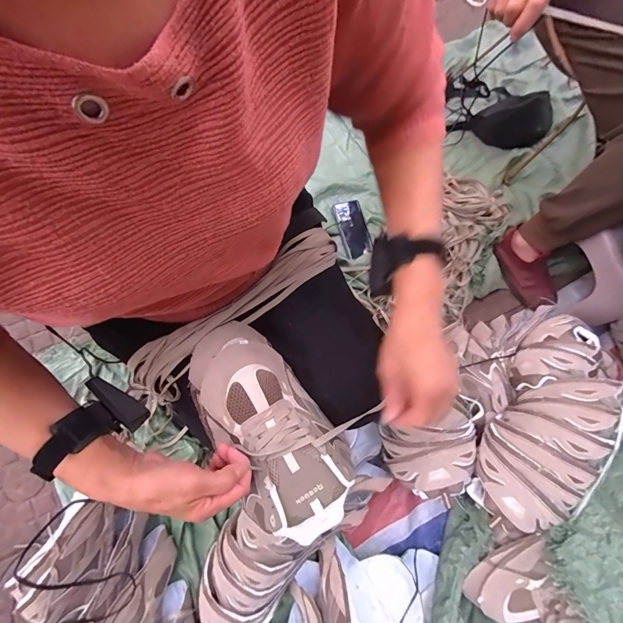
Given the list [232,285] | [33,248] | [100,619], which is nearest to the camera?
[33,248]

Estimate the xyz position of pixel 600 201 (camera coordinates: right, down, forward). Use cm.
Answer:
(59.0, -22.3, 70.5)

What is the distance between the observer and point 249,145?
0.702 ft

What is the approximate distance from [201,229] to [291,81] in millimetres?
113

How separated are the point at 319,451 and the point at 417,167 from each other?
1.049 feet

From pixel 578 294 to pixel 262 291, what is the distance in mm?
901

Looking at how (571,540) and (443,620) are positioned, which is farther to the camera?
(443,620)

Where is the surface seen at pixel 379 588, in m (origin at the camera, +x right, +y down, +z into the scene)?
(0.125, 0.510, 0.638)

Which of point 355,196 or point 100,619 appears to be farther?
point 355,196

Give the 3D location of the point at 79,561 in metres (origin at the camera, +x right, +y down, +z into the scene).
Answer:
(-0.384, 0.414, 0.573)

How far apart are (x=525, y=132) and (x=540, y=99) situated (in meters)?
0.110

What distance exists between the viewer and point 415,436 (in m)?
0.651

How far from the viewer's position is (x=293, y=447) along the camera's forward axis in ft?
1.279

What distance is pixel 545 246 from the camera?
82.5 centimetres

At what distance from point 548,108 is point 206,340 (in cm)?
119.3

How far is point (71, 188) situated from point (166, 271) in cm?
8.7

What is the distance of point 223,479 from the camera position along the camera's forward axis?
34.0 cm

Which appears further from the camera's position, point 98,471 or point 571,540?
point 571,540

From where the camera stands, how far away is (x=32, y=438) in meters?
0.307

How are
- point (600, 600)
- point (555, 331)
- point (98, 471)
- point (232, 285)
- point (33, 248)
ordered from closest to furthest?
point (33, 248) < point (98, 471) < point (232, 285) < point (600, 600) < point (555, 331)

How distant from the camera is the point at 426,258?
0.332 m

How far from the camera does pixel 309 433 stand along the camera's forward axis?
1.308 ft

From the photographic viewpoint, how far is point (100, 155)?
178 mm
